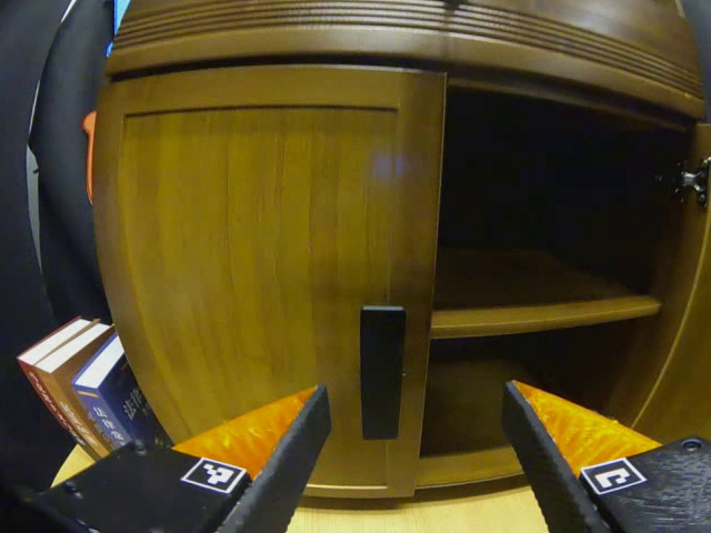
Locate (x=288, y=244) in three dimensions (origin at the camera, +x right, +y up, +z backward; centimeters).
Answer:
(-4.5, 1.6, -23.4)

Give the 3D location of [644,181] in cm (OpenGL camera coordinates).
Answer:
(30.0, 9.8, -27.2)

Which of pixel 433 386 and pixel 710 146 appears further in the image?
pixel 433 386

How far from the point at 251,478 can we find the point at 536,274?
0.370 metres

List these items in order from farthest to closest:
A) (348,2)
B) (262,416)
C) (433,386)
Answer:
1. (433,386)
2. (348,2)
3. (262,416)

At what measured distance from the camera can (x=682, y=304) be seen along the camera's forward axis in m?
0.228

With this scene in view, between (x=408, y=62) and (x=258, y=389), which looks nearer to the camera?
(x=408, y=62)

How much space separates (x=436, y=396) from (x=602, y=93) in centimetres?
49.2

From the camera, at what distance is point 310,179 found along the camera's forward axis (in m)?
0.217

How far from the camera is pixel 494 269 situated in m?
0.393

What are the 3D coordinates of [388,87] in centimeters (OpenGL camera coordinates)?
(1.6, 12.4, -19.2)

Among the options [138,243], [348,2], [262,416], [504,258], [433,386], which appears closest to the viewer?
[262,416]

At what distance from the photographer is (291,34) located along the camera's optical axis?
176 millimetres

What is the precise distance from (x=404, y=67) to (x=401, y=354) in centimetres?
22.9

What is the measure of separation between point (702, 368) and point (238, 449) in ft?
1.227

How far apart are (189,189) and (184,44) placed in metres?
0.114

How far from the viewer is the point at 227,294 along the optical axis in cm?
24.8

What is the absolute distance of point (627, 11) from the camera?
156mm

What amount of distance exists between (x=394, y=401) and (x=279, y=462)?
0.653 feet

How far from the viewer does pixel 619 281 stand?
322 mm

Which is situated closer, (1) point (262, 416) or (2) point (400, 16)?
(1) point (262, 416)

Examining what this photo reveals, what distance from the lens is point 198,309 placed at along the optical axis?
0.252 metres

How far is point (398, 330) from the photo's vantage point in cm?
25.0
